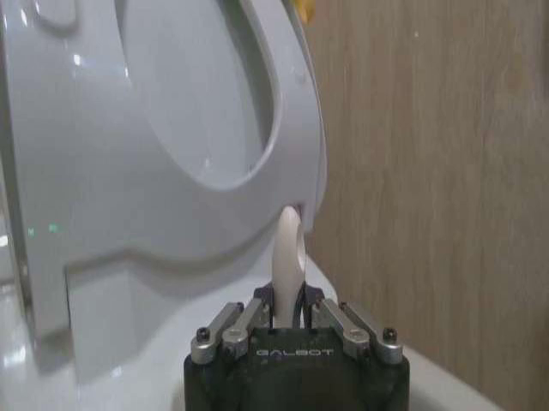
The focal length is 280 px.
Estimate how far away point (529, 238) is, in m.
0.49
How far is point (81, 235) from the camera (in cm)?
23.0
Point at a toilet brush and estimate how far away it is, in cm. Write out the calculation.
Pixel: (287, 252)
Opposite edges: (272, 266), (305, 266)
Size in the image = 305 - 272 = 33 px
Physical size ≈ 2.4 cm
Distance = focal length · physical size / size in the image = 280 · 2.4 / 33 = 20.4 cm
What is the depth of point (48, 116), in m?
0.20
